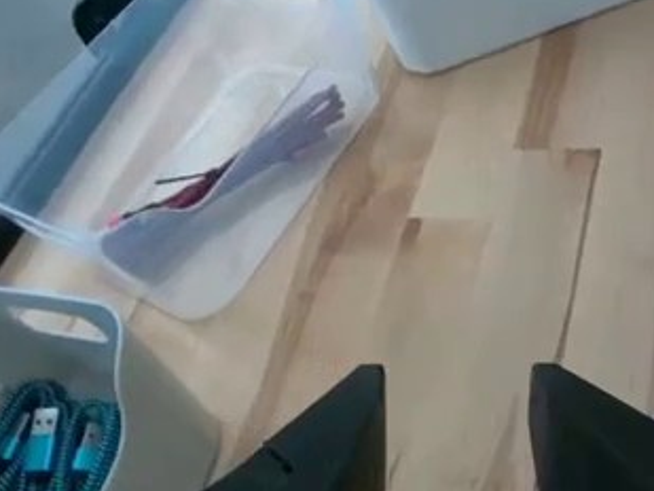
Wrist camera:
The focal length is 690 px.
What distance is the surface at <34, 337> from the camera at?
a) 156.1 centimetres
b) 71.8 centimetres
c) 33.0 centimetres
c

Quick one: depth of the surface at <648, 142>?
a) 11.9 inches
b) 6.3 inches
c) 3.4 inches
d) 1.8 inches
a

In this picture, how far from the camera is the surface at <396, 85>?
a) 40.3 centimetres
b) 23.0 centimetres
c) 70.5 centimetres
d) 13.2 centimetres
a

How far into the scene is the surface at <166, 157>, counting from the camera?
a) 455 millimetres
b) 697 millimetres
a

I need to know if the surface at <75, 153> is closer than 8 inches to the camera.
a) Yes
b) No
b

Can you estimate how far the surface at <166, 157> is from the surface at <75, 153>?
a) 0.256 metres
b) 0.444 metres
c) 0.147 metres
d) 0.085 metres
d

